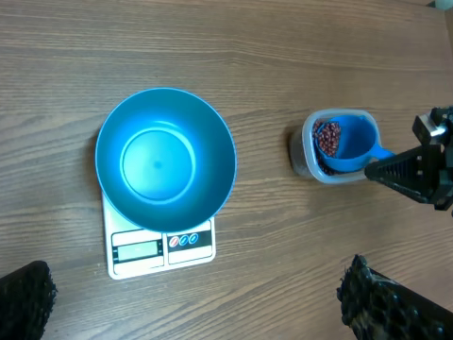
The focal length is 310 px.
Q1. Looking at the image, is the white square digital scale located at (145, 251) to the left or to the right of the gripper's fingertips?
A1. left

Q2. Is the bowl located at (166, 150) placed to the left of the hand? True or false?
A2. True

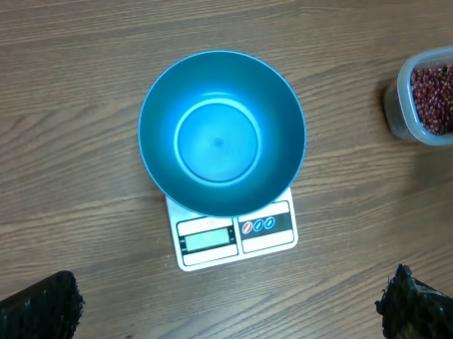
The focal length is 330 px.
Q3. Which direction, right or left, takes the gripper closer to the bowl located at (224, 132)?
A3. left

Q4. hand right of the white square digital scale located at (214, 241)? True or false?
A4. True

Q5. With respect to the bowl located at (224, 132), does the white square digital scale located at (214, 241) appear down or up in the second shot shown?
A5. down

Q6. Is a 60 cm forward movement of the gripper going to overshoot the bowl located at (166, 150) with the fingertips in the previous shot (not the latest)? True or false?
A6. True

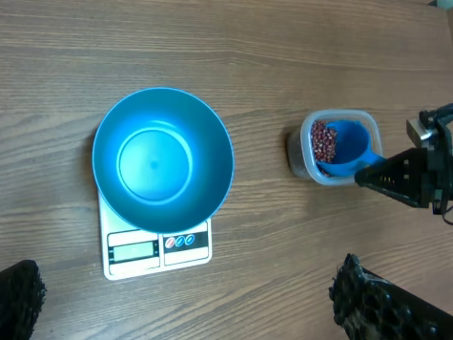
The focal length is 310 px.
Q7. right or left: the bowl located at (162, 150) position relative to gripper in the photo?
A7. left

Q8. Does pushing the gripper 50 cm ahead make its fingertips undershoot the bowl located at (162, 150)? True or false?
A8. False

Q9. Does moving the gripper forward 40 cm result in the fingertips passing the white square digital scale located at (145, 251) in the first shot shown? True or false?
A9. True

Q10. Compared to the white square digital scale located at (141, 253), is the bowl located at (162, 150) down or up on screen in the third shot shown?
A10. up

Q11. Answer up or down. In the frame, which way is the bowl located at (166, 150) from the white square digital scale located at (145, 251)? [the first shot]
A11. up

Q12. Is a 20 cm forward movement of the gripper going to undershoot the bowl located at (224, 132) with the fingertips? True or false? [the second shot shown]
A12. True

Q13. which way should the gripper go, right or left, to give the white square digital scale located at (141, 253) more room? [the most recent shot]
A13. right

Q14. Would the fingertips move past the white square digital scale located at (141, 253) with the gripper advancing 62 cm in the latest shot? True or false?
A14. True

